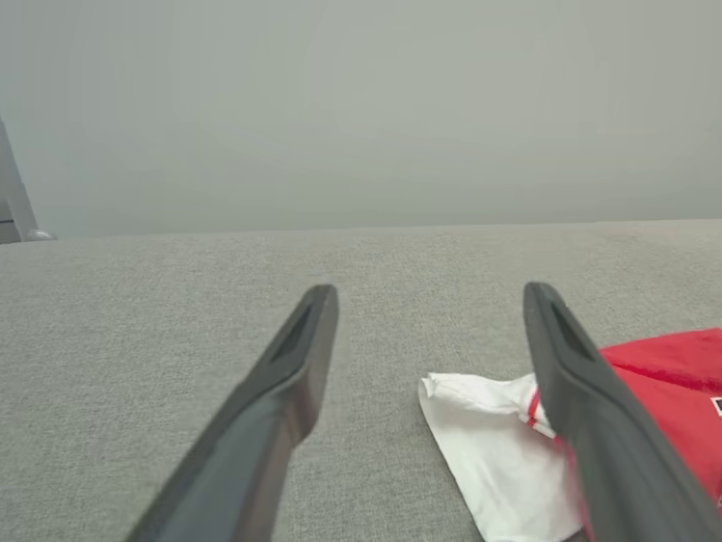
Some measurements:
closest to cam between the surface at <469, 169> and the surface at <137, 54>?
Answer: the surface at <137, 54>
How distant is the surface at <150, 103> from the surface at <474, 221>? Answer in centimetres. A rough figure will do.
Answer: 47 centimeters
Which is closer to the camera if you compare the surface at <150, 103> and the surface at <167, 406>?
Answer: the surface at <167, 406>
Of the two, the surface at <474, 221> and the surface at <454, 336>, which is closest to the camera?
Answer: the surface at <454, 336>
